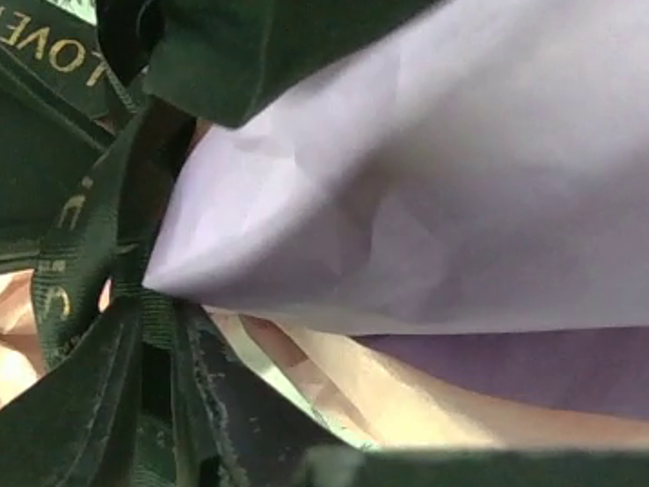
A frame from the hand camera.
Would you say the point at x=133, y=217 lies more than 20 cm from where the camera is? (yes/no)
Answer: no
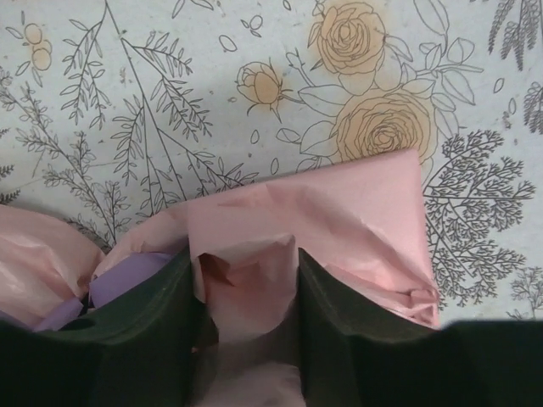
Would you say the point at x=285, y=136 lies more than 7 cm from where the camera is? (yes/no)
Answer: yes
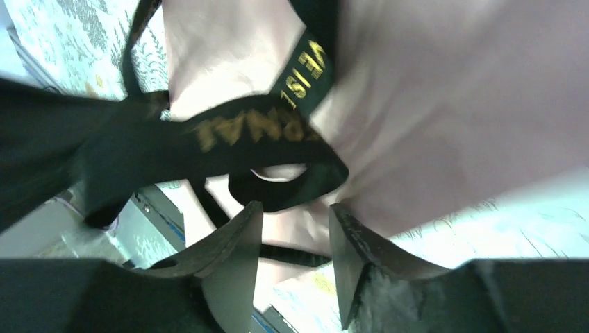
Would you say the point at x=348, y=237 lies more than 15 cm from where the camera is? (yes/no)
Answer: no
